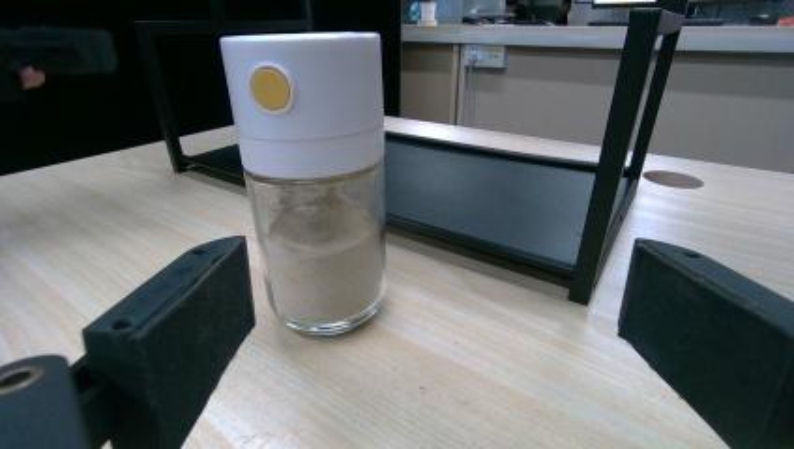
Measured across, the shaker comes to 0.057 metres.
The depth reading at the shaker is 0.140 metres.
